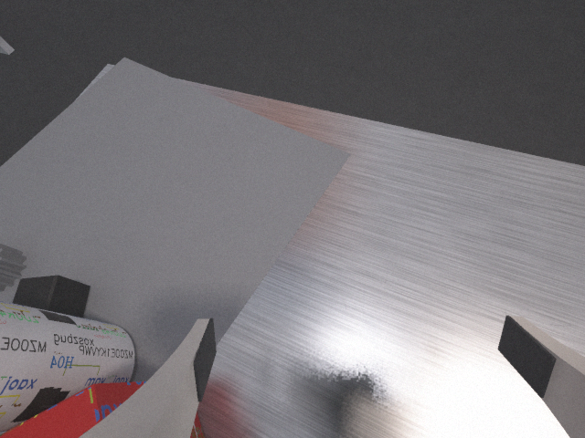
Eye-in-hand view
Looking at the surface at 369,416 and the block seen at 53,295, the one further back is the block seen at 53,295.
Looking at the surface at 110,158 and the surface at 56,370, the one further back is the surface at 110,158.
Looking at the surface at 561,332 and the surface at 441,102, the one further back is the surface at 441,102.
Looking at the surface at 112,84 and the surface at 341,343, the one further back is the surface at 112,84.
